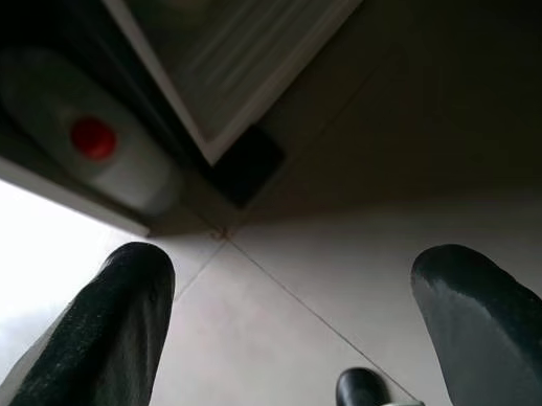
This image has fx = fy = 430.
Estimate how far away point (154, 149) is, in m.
0.544
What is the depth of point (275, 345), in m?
0.648
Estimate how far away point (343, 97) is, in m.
0.675
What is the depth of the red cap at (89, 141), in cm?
46.4
